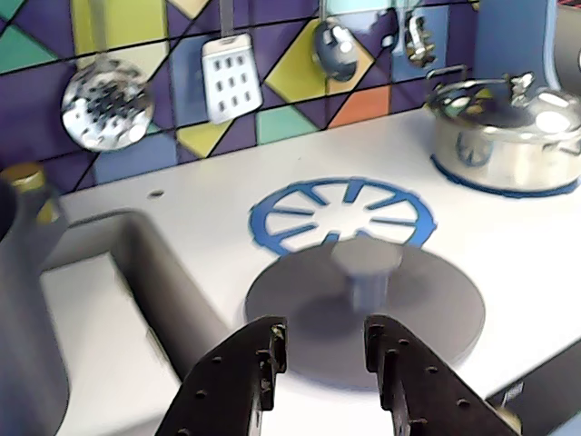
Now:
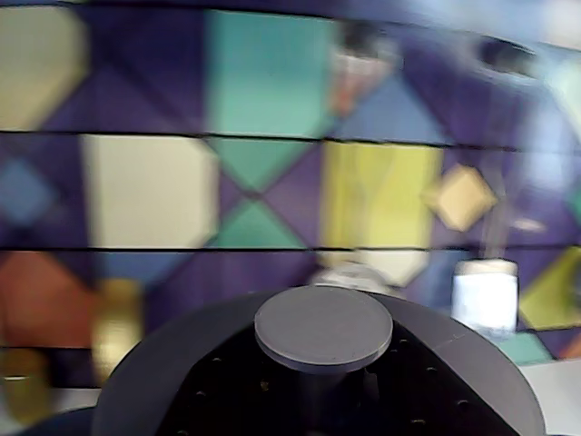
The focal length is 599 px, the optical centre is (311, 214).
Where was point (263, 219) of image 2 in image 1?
out of view
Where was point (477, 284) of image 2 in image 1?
[220, 61]
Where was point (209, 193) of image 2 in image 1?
out of view
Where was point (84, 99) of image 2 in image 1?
out of view
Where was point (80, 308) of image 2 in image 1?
out of view
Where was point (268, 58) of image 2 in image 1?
out of view
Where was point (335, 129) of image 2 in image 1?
out of view
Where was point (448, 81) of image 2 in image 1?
out of view
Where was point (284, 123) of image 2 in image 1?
out of view
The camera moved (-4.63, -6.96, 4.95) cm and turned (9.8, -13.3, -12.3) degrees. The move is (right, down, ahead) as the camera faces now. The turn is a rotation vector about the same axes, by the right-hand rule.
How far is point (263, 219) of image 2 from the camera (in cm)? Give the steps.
In image 1: out of view, so can't triangulate
Estimated depth ≈ 29.8 cm
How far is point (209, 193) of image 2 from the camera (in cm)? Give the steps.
In image 1: out of view, so can't triangulate
Estimated depth ≈ 28.6 cm
